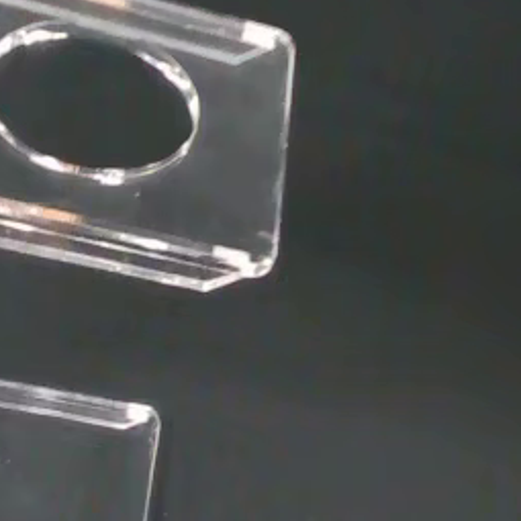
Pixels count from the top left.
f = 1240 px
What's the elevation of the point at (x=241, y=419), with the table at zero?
~0.0 cm
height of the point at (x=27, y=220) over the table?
~18.3 cm
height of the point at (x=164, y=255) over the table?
~18.3 cm
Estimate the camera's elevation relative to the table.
~37.3 cm
